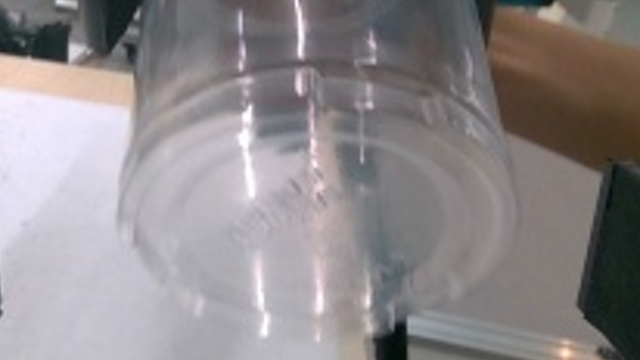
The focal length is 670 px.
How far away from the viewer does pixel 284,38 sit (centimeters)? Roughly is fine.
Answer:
10 centimeters
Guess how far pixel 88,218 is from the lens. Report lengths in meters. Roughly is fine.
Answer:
0.37 meters
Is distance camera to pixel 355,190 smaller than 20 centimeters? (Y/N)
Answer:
Y
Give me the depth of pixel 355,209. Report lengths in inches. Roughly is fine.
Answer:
4 inches
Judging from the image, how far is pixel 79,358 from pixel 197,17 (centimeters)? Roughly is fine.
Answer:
21 centimeters
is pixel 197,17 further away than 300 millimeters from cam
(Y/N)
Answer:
N
